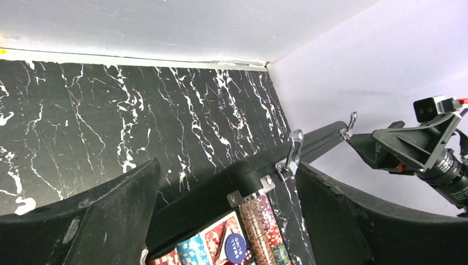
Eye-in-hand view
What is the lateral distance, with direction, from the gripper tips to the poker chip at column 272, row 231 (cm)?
8.7 centimetres right, more or less.
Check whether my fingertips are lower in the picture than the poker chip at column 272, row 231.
No.
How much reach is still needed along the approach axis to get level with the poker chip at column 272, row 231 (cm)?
Approximately 7.2 centimetres.
